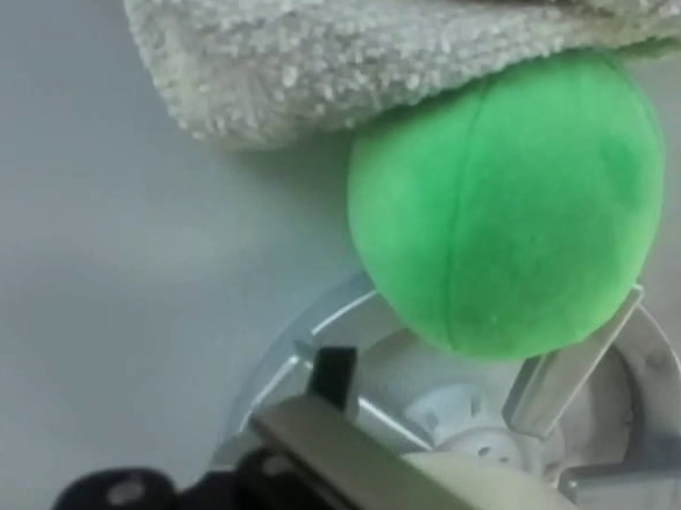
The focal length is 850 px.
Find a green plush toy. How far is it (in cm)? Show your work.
Pixel: (504, 177)
Edges: (367, 272), (662, 158)
Size in pixels = √((662 − 367)² + (272 − 158)²) = 316 px
Actual size ≈ 6.0 cm
Depth = focal length × actual size / size in pixels = 850 × 6.0 / 316 = 16.1 cm
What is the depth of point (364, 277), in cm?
20.6
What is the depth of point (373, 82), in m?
0.14
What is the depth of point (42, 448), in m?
0.21
